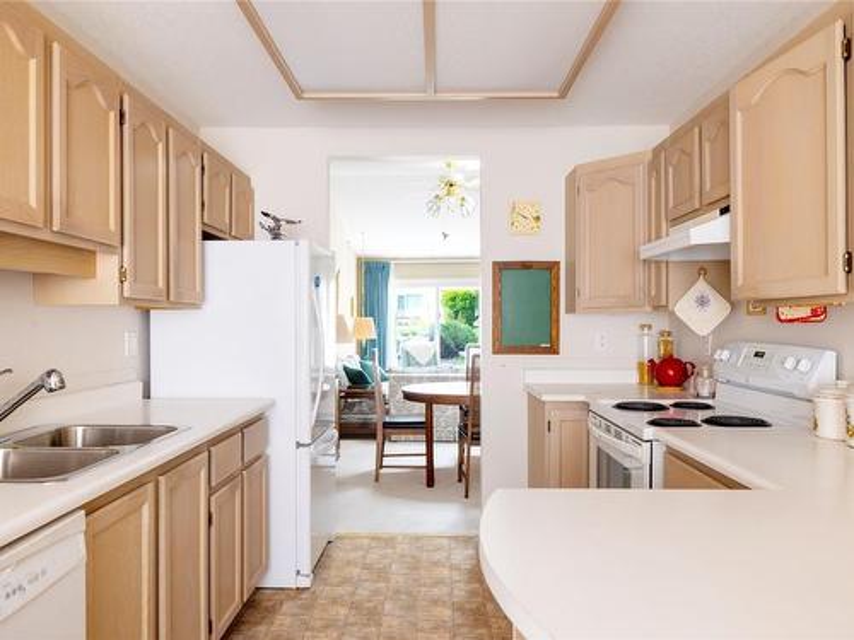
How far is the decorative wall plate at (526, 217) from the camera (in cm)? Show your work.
Opposite edges: (508, 216), (543, 216)
Actual size ≈ 20.0 cm
Apparent size = 543 - 508 = 35 px
Focal length ≈ 610 px
Depth = focal length · actual size / apparent size = 610 · 20.0 / 35 = 348.6 cm
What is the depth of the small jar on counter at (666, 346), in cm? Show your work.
Opposite edges: (665, 329), (665, 357)
Actual size ≈ 15.7 cm
Apparent size = 357 - 329 = 28 px
Depth = focal length · actual size / apparent size = 610 · 15.7 / 28 = 342.0 cm
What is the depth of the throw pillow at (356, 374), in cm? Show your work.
Opposite edges: (343, 366), (371, 383)
Actual size ≈ 34.1 cm
Apparent size = √((371 - 343)² + (383 - 366)²) = 33 px
Depth = focal length · actual size / apparent size = 610 · 34.1 / 33 = 630.3 cm
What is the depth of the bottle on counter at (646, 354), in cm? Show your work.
Opposite edges: (645, 323), (644, 386)
Actual size ≈ 36.0 cm
Apparent size = √((645 - 644)² + (386 - 323)²) = 63 px
Depth = focal length · actual size / apparent size = 610 · 36.0 / 63 = 348.6 cm
